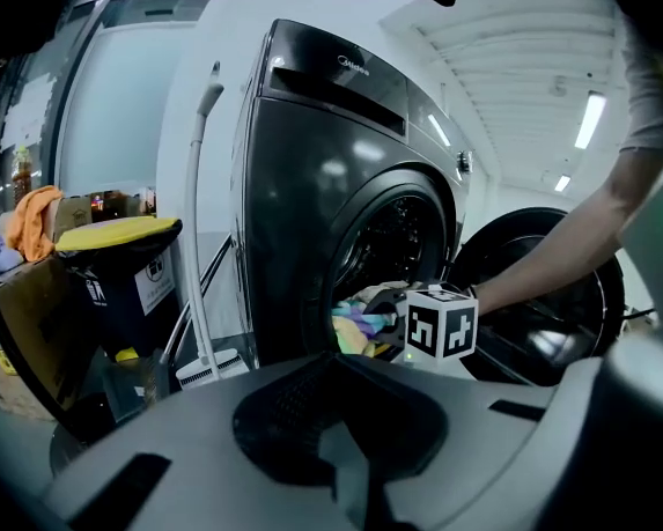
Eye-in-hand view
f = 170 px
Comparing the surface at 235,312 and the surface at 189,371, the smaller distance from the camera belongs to the surface at 189,371.
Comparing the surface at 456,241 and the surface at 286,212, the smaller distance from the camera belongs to the surface at 286,212.
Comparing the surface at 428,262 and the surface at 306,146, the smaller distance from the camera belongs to the surface at 306,146.
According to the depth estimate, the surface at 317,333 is 242 mm from the camera.
